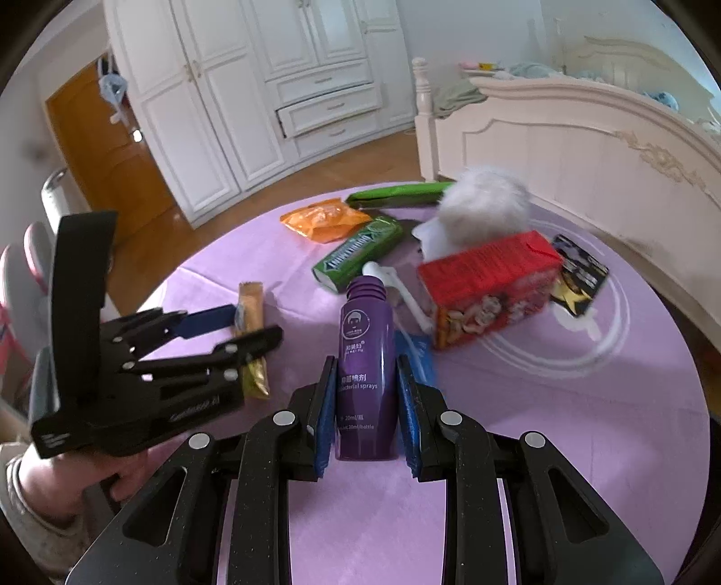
To set a block down between the gold snack wrapper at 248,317 and the purple spray bottle at 366,411 in the image, which side of the purple spray bottle at 366,411 should it go on, left or right?
left
A tray lid slides in from the camera's right side. Which is hidden last: the purple spray bottle at 366,411 or the gold snack wrapper?
the gold snack wrapper
Scanning this photo from bottom to top, which of the gold snack wrapper or the purple spray bottle at 366,411 do you reach last?
the gold snack wrapper
Assuming identical actual sizes, which would cover fewer pixels: the gold snack wrapper or the purple spray bottle at 366,411?
the gold snack wrapper
Suppose a radar at the camera lens pinged once. Would the echo off the purple spray bottle at 366,411 arrive after the echo off the gold snack wrapper?
no
